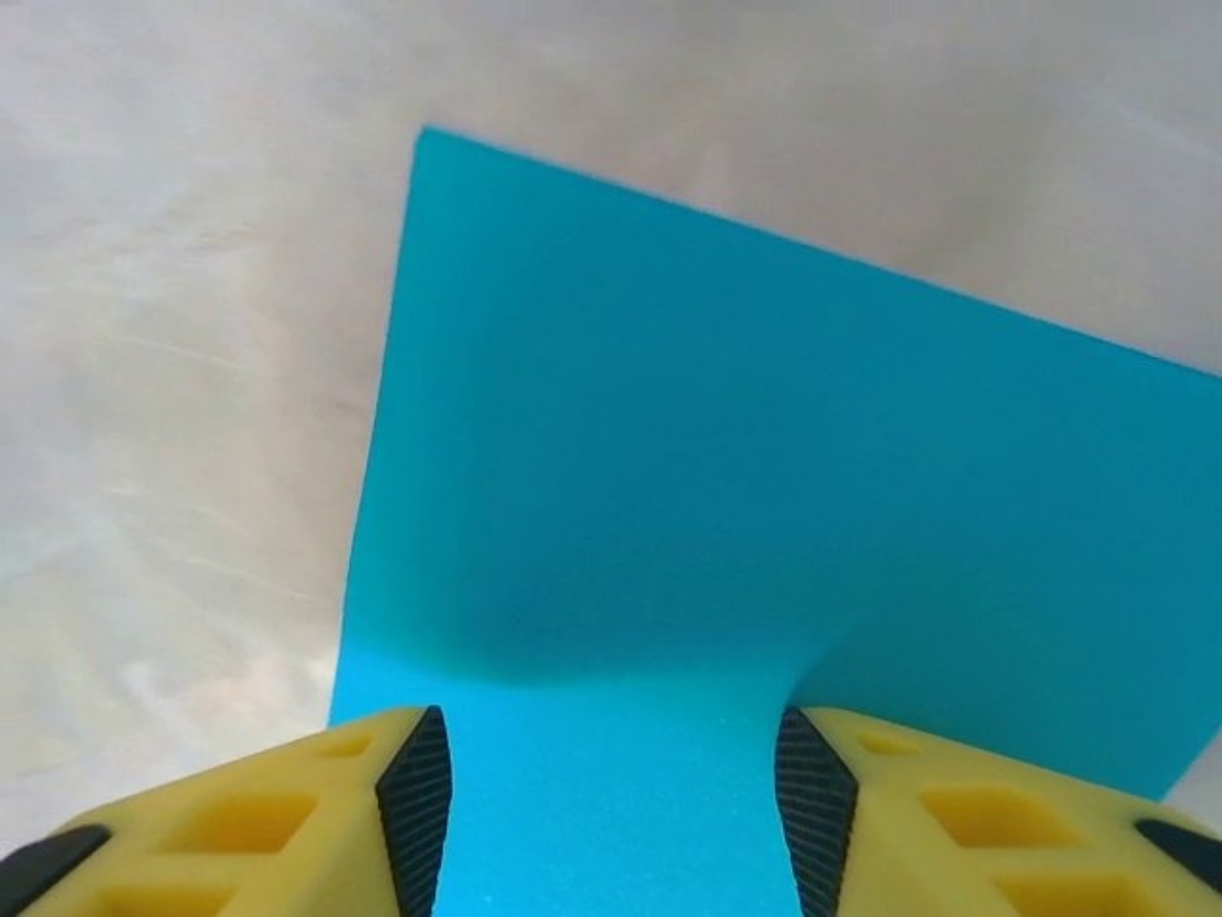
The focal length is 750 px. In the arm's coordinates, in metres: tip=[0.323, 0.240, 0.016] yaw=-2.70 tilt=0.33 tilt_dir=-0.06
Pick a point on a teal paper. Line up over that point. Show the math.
Teal paper: pixel (701, 467)
Where the gripper would land: (626, 715)
Error right in the picture ≈ 0.010 m
Error up in the picture ≈ 0.035 m
Picture right, in the arm's axes = (cos(yaw), sin(yaw)) = (cos(-2.70), sin(-2.70)) = (-0.904, -0.427)
Picture up, in the arm's axes = (-sin(yaw), cos(yaw)) = (0.427, -0.904)
Move = error right × picture right + error up × picture up = 0.010 × (-0.904, -0.427) + 0.035 × (0.427, -0.904) = (0.006, -0.036) m
Goal = tip + move = (0.323, 0.240) + (0.006, -0.036) = (0.329, 0.204) m
Length of the move = √(0.006² + (-0.036)²) = 0.036 m
Lined up to begin with (within 0.02 m)? 0.036 ≥ 0.02, so no
